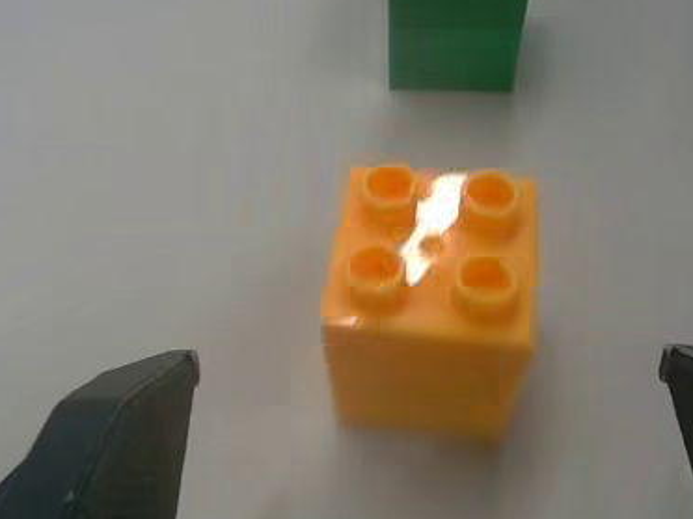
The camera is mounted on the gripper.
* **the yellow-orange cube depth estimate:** 4 inches
